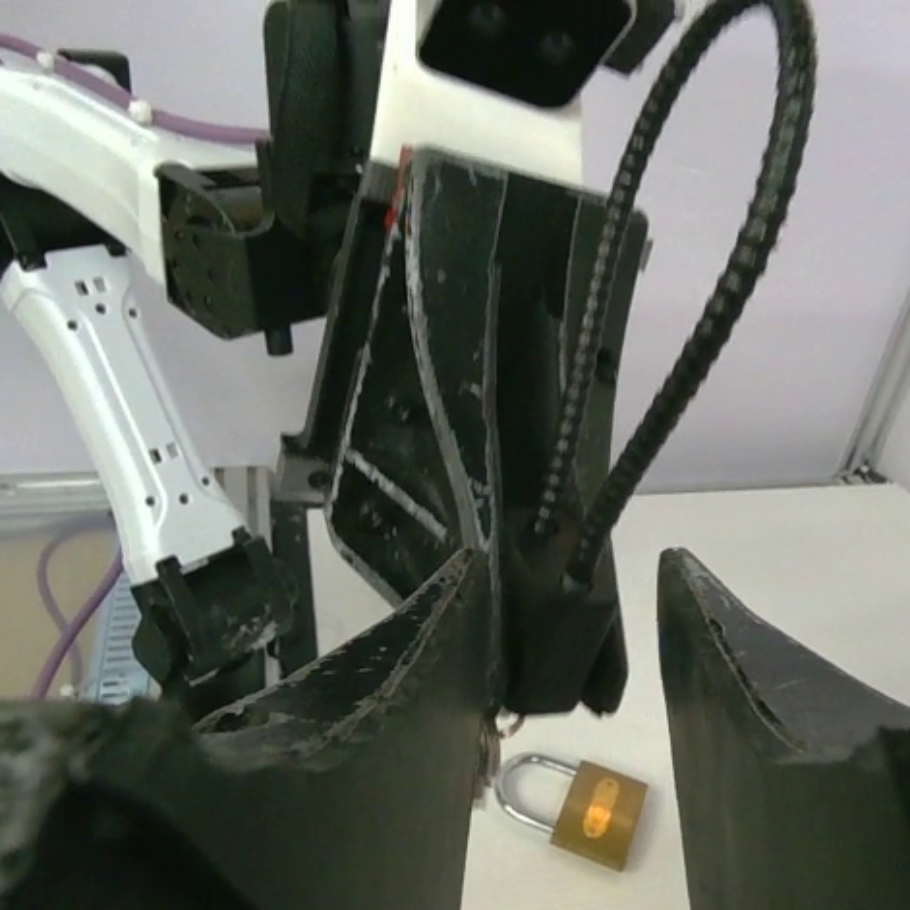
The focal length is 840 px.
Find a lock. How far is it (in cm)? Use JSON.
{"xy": [594, 829], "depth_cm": 54.1}
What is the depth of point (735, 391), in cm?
97.0
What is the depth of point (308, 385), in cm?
80.4
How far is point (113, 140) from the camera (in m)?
0.356
